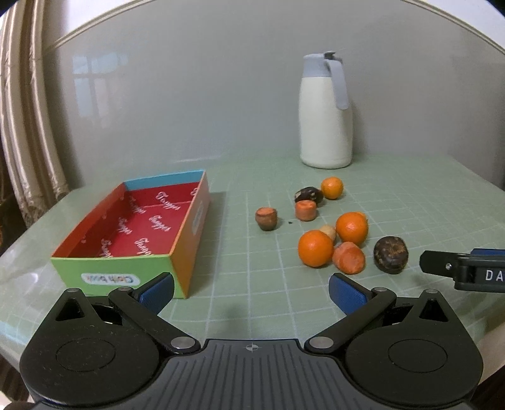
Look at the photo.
Relative to the dark shrivelled fruit near (390,249), is steering to the left a move toward or away from it?
Options: toward | away from
Answer: away from
If this photo were flipped left-to-right, on which side would the dark shrivelled fruit near (390,249) appear, right or left?
Options: left | right
Answer: left
